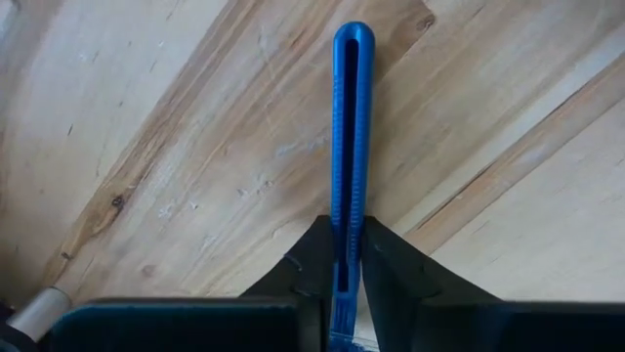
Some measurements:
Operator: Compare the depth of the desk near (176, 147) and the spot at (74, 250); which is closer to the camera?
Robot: desk near (176, 147)
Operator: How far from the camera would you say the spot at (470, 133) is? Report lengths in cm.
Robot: 9.8
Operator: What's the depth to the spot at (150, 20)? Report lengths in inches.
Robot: 3.4
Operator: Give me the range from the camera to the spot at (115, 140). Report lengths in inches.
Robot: 4.0
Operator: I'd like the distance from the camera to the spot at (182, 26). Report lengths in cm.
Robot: 8.6
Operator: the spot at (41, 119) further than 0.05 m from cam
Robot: yes
